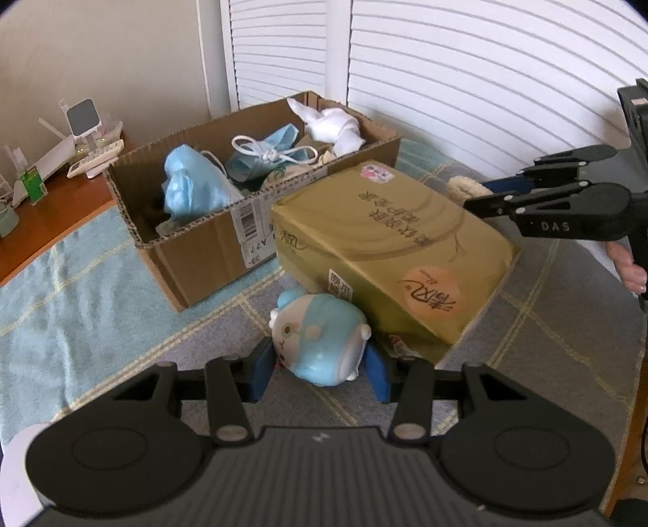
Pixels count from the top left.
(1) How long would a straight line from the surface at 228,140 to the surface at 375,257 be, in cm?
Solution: 21.0cm.
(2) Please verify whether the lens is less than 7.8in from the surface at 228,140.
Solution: Nope.
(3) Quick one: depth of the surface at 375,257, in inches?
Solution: 5.9in.
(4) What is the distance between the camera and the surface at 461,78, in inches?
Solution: 10.8in.
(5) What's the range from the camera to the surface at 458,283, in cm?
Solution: 13.9cm.
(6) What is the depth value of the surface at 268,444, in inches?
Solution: 2.2in.
